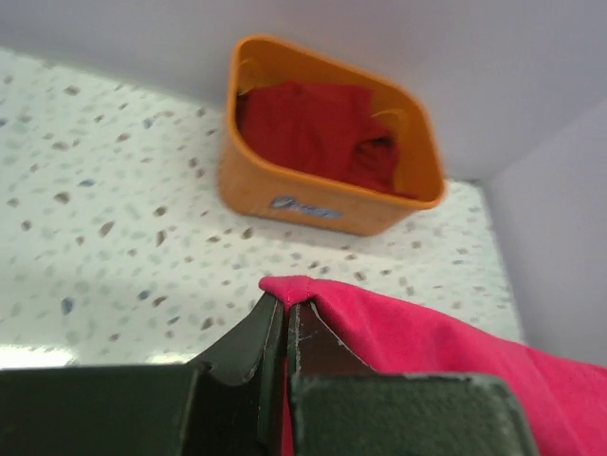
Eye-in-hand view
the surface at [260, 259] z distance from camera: 60.6 centimetres
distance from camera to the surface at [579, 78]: 71.7 centimetres
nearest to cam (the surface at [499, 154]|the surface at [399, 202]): the surface at [399, 202]
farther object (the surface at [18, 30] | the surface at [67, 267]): the surface at [18, 30]
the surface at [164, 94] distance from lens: 67.3 centimetres
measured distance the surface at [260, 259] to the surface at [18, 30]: 53.4 centimetres
